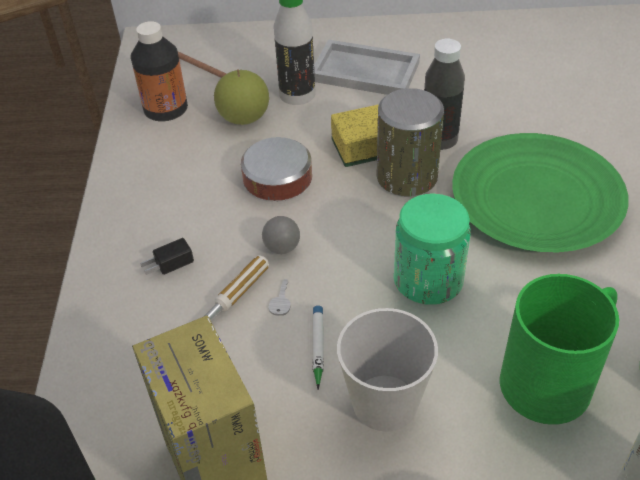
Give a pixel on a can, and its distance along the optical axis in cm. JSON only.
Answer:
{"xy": [276, 169], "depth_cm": 97.5}

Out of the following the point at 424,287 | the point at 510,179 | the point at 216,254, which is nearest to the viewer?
the point at 424,287

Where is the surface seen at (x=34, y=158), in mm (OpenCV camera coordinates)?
(-841, -240, 2434)

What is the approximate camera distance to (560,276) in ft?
2.449

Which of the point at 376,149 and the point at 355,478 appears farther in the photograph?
the point at 376,149

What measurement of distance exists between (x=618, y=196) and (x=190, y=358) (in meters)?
0.557

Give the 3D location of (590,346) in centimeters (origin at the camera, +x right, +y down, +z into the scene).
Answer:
(25.5, 10.1, 78.0)

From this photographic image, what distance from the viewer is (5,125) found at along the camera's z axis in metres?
2.545

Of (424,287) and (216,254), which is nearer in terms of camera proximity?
(424,287)

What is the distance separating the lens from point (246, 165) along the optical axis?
0.982m

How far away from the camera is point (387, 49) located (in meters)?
1.169

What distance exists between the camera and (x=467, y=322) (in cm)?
85.6

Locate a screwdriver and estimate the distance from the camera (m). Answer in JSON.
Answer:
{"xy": [238, 286], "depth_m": 0.877}

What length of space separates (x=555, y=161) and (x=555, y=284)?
29.6 cm

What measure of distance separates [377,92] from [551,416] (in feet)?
1.741

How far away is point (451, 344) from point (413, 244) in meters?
0.112

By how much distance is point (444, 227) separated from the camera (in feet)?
2.667

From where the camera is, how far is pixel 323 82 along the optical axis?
3.749 feet

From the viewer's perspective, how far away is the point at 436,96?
3.228ft
